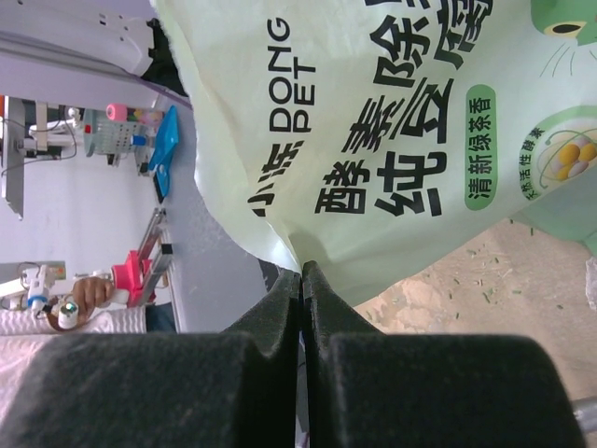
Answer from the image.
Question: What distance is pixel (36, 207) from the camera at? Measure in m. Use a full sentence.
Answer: The estimated depth of pixel (36, 207) from the camera is 2.521 m.

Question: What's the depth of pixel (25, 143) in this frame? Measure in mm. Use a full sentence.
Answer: Pixel (25, 143) has a depth from the camera of 1218 mm.

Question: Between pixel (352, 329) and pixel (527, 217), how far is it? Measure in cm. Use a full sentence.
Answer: The estimated distance from pixel (352, 329) to pixel (527, 217) is 23.1 cm.

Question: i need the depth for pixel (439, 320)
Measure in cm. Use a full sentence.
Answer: Relative to the camera, pixel (439, 320) sits at a depth of 31.7 cm.

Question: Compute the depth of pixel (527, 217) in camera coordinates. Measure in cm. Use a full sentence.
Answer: Relative to the camera, pixel (527, 217) sits at a depth of 25.7 cm.

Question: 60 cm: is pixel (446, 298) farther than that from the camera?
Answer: no

